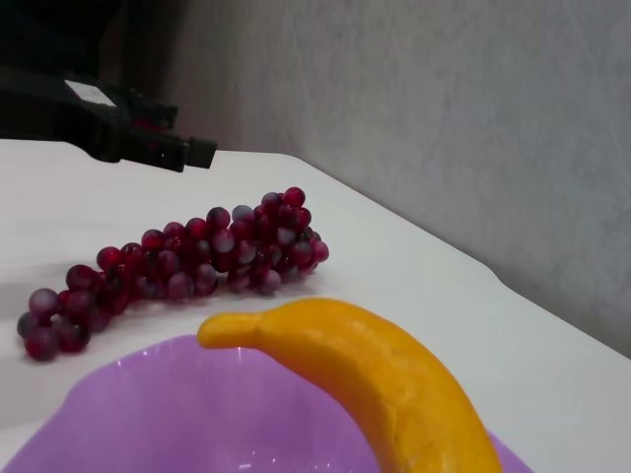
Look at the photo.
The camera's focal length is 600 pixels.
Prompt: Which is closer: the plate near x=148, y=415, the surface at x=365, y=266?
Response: plate near x=148, y=415

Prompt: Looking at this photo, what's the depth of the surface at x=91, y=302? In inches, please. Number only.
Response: 15.0

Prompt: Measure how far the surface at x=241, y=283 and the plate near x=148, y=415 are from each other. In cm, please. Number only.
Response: 19.5

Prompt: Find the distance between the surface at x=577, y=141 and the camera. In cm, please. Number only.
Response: 60.3

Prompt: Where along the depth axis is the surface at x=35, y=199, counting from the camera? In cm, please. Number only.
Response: 57.3

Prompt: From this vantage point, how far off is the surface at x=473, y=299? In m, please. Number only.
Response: 0.600

